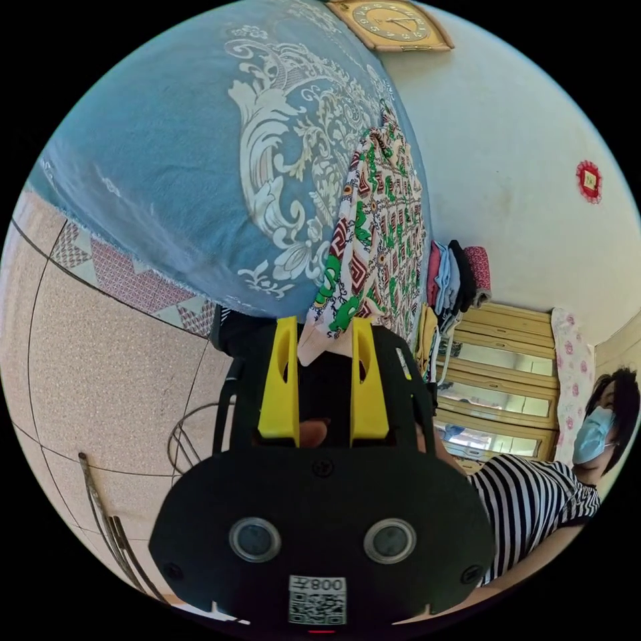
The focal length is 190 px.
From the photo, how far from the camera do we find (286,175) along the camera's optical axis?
10.7 centimetres

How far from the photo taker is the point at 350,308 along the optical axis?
185mm

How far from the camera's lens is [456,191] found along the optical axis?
0.652 metres

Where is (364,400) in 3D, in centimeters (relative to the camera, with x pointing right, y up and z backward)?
(1.6, -3.0, -7.2)

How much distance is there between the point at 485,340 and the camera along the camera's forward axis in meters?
1.264

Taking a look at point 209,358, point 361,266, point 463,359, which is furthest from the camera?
point 463,359

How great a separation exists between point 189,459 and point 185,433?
135 millimetres

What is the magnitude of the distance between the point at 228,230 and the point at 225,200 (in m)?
0.020

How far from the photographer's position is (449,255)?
2.900 ft

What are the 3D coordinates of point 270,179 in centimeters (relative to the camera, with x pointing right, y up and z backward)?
(-3.6, 9.6, -10.0)

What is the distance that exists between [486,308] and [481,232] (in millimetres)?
857

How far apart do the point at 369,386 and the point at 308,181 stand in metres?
0.155

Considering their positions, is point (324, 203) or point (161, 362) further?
point (161, 362)

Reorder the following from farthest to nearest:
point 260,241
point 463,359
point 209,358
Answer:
point 463,359
point 209,358
point 260,241

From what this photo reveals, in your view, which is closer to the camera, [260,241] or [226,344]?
[260,241]

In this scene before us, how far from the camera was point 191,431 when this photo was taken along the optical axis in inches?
20.47

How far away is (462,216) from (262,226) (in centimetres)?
115.2

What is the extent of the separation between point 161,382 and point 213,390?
7.70 inches

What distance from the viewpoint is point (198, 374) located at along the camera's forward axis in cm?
53.5

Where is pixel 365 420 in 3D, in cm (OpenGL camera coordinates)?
(1.5, -3.6, -6.5)

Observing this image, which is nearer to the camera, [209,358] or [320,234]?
[320,234]

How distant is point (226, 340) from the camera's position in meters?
0.447

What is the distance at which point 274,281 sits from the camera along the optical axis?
0.153 metres
